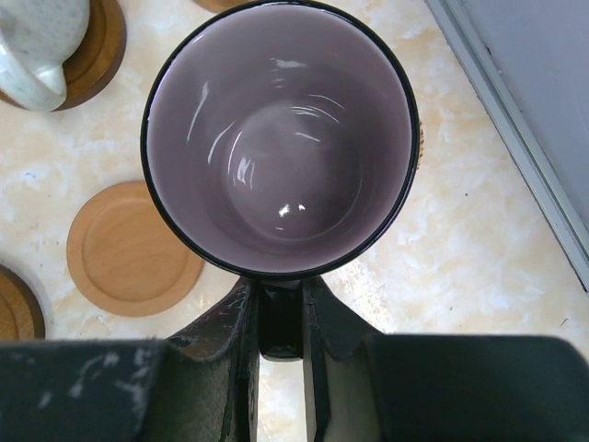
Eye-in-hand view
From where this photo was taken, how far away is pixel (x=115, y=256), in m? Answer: 0.237 m.
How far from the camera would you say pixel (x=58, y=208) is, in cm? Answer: 24.2 cm.
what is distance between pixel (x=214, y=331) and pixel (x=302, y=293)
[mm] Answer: 39 mm.
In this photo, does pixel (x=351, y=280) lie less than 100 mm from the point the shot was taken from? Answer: No.
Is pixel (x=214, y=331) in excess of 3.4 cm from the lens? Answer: Yes.
